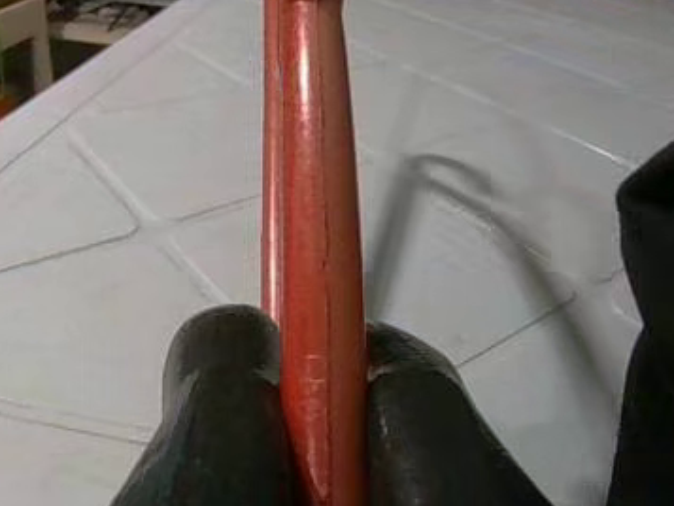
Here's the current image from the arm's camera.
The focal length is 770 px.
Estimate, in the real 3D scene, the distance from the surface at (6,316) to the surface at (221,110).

7.9 inches

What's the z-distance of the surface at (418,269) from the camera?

10.4 inches

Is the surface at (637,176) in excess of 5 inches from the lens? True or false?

True

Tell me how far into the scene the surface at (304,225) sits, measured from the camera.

3.4 inches

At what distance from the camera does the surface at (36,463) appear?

6.5 inches

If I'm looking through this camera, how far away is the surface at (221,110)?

15.3 inches

